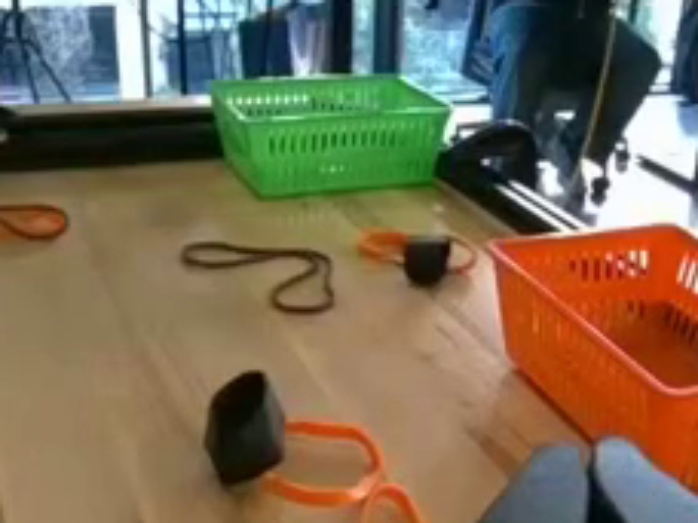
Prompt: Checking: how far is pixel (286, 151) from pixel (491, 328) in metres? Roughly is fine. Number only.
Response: 0.22

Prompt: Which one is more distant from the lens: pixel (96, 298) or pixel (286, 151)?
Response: pixel (286, 151)

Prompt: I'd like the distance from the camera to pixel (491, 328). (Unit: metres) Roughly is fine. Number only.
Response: 0.51

